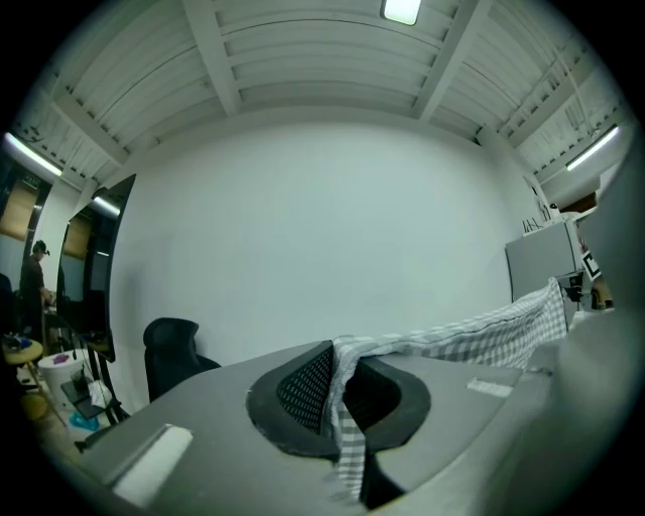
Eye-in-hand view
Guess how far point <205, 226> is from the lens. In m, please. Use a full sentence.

Point <205, 226> has a depth from the camera of 0.684 m.

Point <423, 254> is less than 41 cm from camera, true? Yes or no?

No

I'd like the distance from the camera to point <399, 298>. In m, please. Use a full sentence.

Point <399, 298> is at a depth of 0.641 m.

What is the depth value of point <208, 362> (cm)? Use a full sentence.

From where the picture was taken, point <208, 362> is about 44.0 cm away.

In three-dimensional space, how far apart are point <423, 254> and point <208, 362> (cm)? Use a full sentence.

In the real scene, point <423, 254> and point <208, 362> are separated by 108.3 cm, point to point.

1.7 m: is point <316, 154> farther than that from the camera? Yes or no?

No

